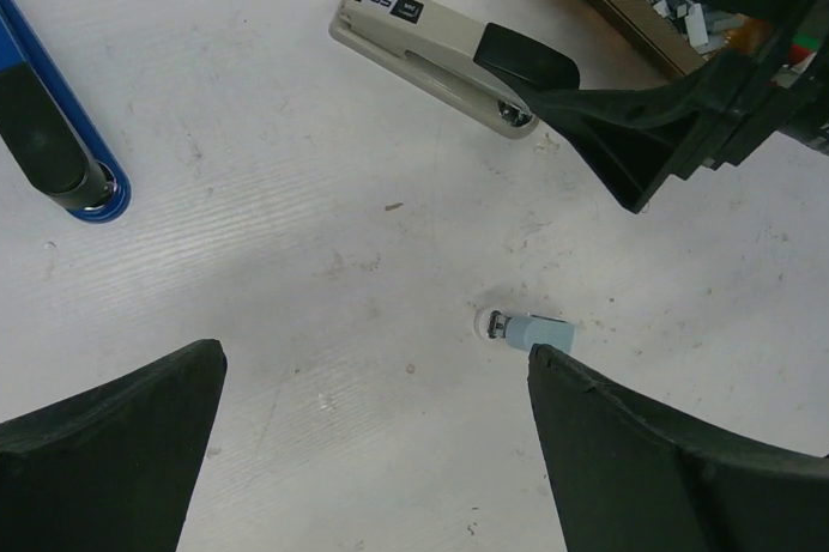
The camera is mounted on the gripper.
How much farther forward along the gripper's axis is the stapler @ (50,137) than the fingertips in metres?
approximately 0.123 m
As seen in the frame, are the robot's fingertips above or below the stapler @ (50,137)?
below
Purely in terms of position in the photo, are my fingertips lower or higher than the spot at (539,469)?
higher
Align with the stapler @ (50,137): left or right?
left
